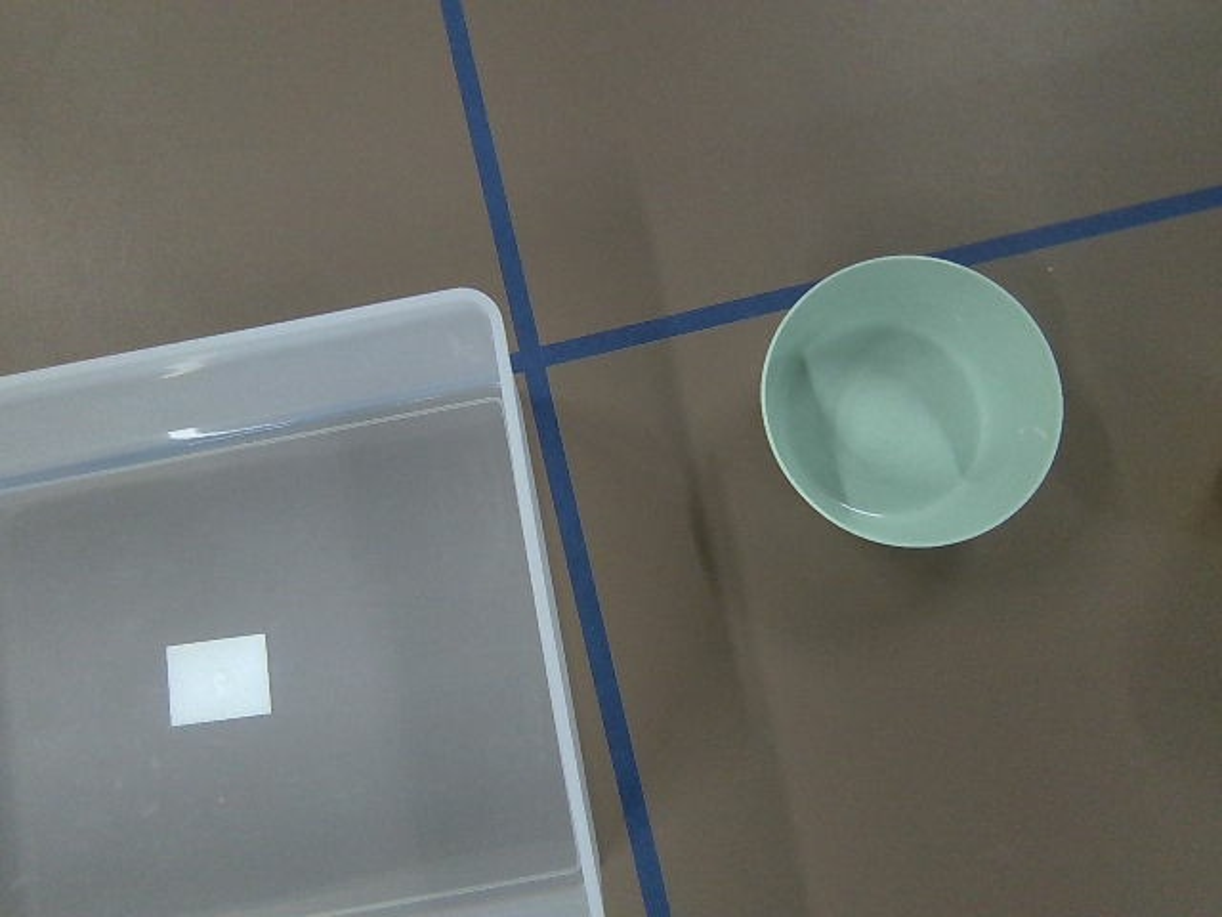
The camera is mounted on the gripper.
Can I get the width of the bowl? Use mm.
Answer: 120
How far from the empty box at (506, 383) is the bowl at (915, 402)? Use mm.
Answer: 196
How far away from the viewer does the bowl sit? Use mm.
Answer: 403
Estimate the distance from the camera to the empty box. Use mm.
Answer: 314
